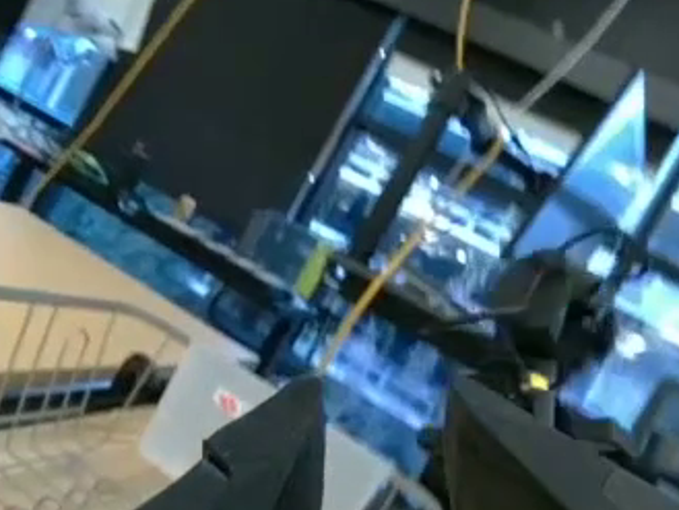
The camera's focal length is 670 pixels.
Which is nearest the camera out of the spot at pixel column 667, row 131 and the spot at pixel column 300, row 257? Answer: The spot at pixel column 300, row 257
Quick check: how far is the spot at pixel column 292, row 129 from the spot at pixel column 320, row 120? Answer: 16cm
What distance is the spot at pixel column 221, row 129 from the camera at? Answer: 353cm
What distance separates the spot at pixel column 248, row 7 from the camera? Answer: 363cm
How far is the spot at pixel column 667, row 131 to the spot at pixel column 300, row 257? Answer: 208cm
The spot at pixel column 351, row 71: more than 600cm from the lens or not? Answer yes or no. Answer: No
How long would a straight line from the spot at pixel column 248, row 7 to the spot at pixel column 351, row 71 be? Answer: 66cm
